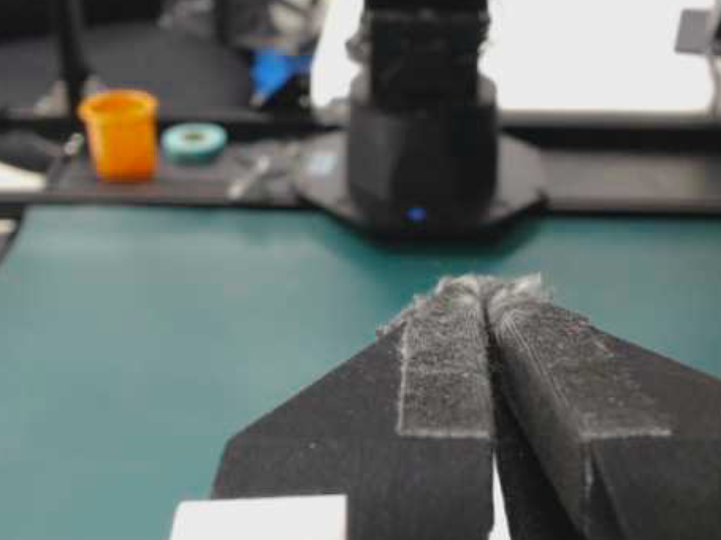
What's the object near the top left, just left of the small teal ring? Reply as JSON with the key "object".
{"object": "orange cup"}
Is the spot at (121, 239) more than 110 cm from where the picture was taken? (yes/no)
no
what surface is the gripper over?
a plain green tabletop or mat
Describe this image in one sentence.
A close view of dark gripper fingers with worn, fuzzy grey pads over a green surface, with a round black base and some small items blurred in the background.
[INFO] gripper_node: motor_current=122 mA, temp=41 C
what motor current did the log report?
122 mA
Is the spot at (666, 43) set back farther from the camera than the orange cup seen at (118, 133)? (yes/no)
yes
